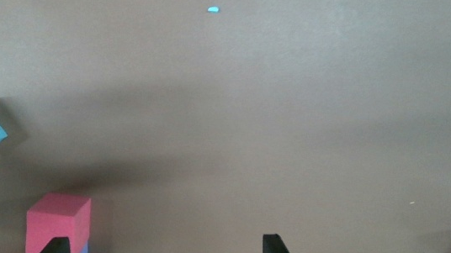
**Question:** how far is the red block at pixel [61, 215] away from the gripper tips
Roughly is fine.
**Answer:** Estimated at 260 millimeters.

